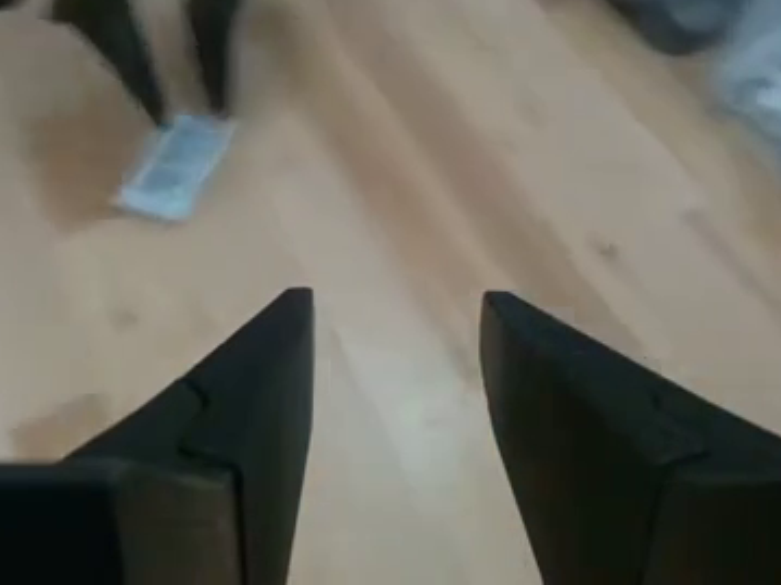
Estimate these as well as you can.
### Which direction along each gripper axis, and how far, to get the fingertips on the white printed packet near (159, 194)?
left: 9.3 centimeters, down: 6.4 centimeters, forward: 22.4 centimeters

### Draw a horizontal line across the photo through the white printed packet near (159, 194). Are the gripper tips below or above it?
below

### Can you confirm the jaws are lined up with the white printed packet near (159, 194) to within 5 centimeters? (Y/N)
N

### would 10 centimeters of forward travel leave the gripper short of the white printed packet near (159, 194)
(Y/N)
Y

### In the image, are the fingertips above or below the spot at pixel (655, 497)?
above

